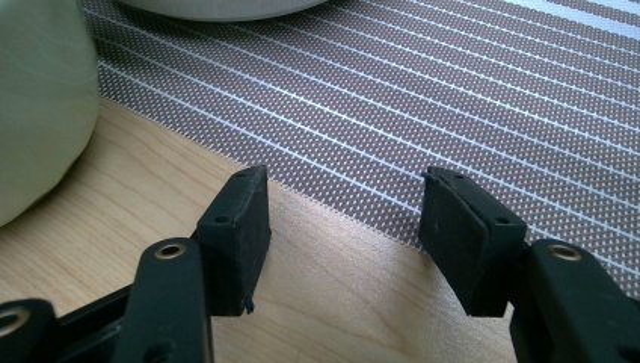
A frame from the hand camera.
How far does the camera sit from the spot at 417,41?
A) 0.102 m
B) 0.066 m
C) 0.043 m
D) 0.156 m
D) 0.156 m
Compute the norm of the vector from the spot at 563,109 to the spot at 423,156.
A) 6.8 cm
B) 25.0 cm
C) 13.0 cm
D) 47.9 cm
A) 6.8 cm
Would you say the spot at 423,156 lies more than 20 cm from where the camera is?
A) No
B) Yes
A) No
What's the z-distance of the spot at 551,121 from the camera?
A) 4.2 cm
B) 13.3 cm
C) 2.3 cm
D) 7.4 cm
B) 13.3 cm
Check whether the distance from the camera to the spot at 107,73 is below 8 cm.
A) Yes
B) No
B) No
